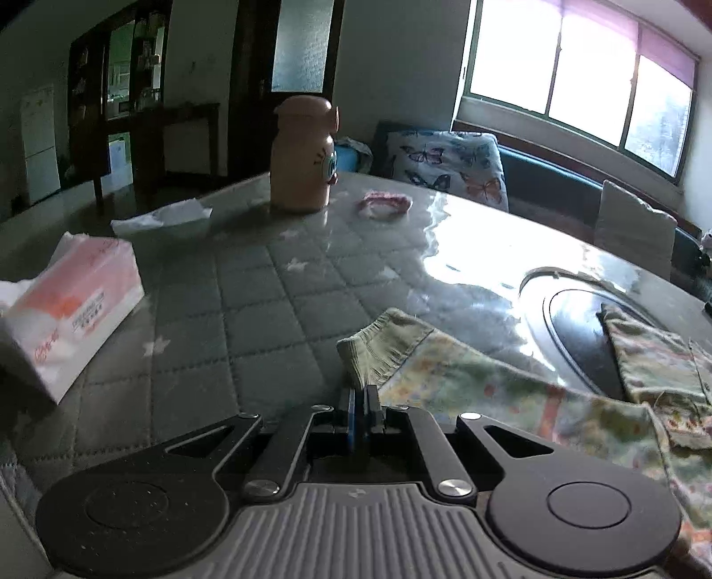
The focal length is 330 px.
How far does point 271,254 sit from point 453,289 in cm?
18.1

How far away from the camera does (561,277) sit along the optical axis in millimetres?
382

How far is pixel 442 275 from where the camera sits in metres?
0.33

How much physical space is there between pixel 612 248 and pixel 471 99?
1494 millimetres

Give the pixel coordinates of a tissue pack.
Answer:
(71, 307)

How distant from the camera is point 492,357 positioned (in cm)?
23.6

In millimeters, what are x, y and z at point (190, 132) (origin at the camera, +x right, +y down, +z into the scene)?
(-1422, -1516, 2213)

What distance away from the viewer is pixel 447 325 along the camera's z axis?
26.0 centimetres

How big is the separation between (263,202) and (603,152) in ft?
8.80

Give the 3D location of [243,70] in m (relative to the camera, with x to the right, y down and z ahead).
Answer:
(-0.885, -1.856, 1.911)

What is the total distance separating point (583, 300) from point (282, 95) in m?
2.53

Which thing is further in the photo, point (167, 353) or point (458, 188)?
point (458, 188)

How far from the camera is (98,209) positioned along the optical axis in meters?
2.15

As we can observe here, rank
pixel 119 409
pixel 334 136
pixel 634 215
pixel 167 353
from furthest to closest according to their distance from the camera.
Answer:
pixel 334 136 → pixel 634 215 → pixel 167 353 → pixel 119 409

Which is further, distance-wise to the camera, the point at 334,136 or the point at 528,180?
the point at 334,136

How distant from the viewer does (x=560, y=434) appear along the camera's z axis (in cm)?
17.9

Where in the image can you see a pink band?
(385, 205)

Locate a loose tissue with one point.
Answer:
(165, 218)

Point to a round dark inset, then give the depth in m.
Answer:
[574,330], 0.288 m

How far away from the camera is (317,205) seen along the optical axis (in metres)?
0.42

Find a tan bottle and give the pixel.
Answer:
(303, 152)

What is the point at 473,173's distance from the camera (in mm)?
1476
